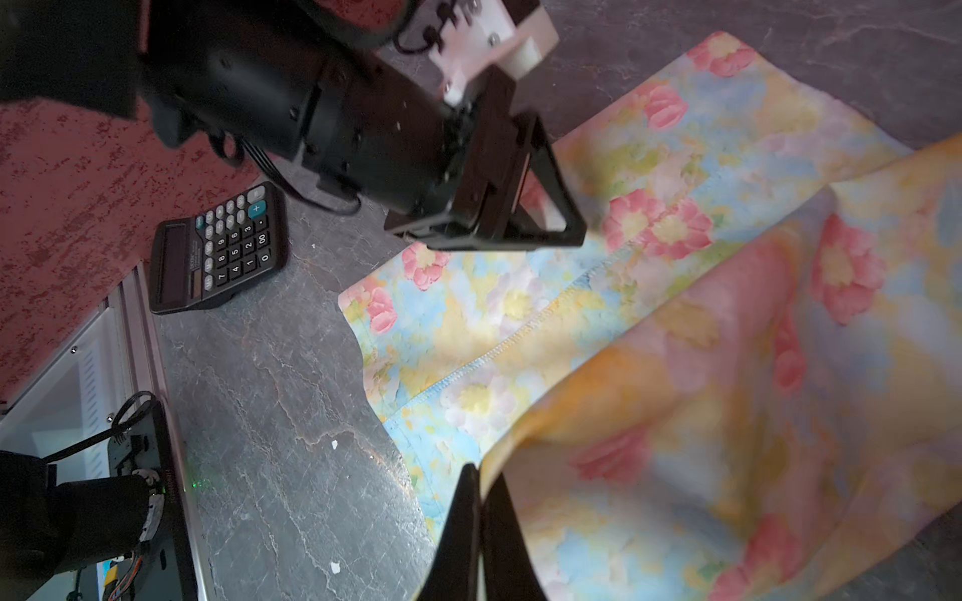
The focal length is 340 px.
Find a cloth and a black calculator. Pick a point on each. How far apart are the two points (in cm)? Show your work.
Cloth: pixel (716, 178), depth ≈ 22.2 cm
Black calculator: pixel (218, 251), depth ≈ 37.8 cm
Gap across the image ≈ 44.8 cm
Depth gap = 37.8 - 22.2 = 15.6 cm
Straight-line distance = √(gap across the image² + depth gap²) = √(44.8² + 15.6²) = 47.4 cm
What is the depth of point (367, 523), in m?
0.25
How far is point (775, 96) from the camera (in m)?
0.23
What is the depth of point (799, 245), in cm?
17.4
